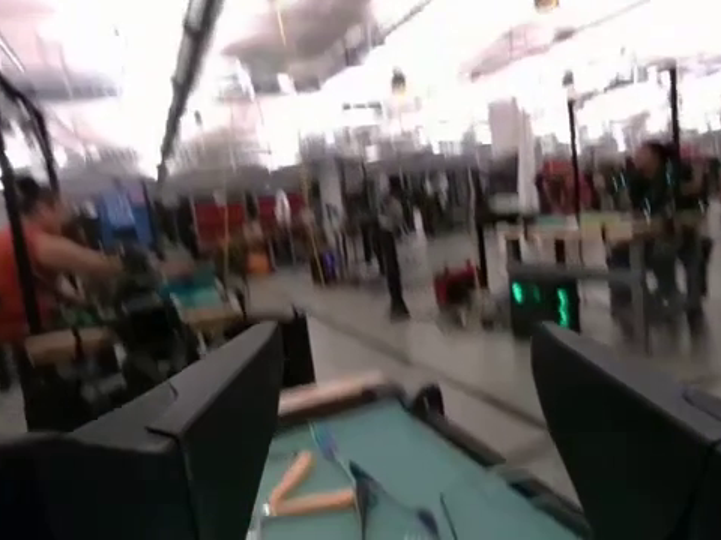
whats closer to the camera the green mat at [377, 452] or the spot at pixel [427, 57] The green mat at [377, 452], by the look of it.
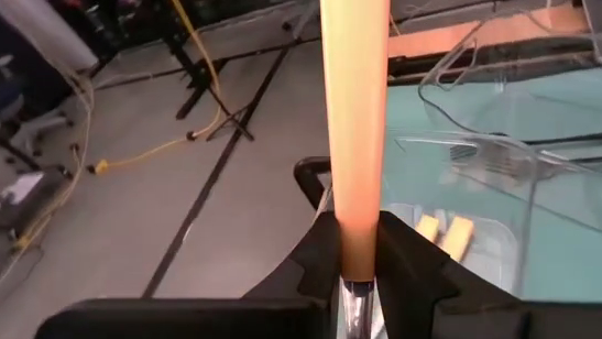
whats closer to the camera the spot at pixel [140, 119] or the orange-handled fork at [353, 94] The orange-handled fork at [353, 94], by the look of it.
